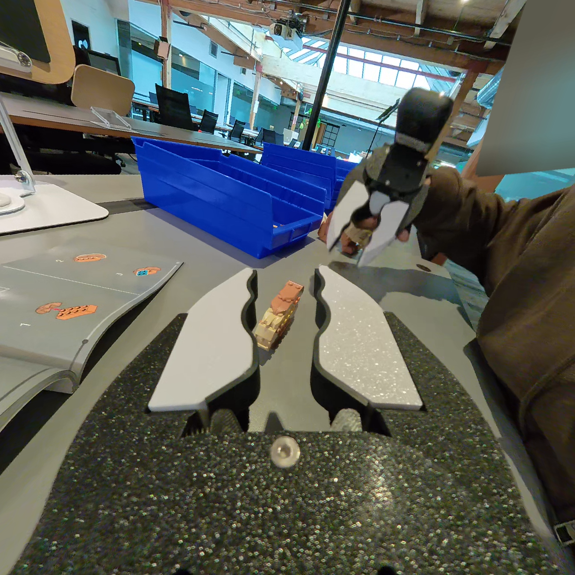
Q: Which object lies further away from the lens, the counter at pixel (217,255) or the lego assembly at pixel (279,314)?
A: counter
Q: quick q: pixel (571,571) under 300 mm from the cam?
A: Yes.
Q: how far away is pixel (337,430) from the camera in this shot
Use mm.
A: 57
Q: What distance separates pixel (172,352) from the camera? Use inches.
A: 3.0
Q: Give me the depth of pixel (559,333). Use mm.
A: 213
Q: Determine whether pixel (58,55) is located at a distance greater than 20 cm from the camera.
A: Yes.
